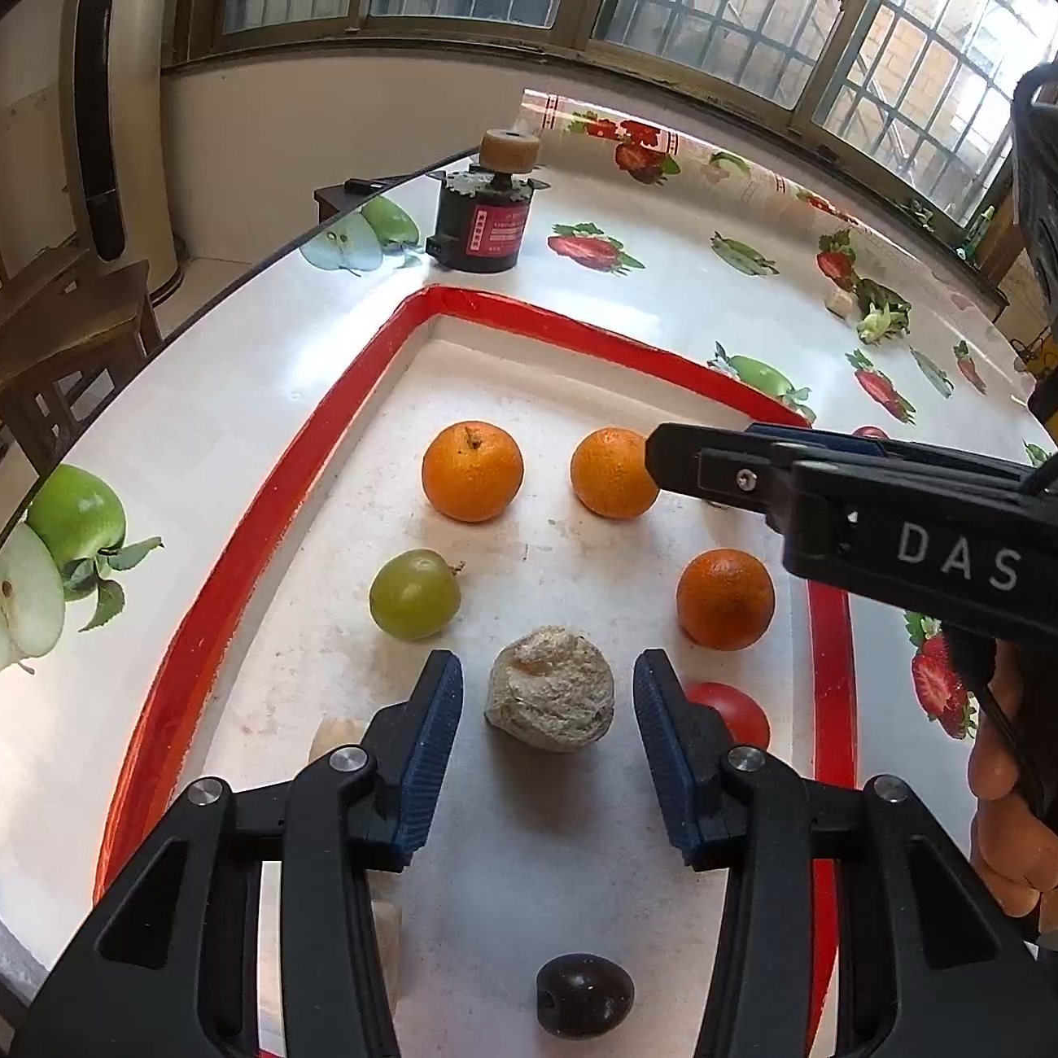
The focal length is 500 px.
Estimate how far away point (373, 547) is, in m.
0.17
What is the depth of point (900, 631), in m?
0.21
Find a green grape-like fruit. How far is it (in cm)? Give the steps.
Position in the image: (413, 596)
Opposite edges: (385, 632), (444, 560)
Span in the image = sqrt((444 - 385)**2 + (632 - 560)**2) = 93 px
True span ~ 2.8 cm
Distance = focal length * true span / span in the image = 500 * 2.8 / 93 = 15.1 cm
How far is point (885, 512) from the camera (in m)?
0.06
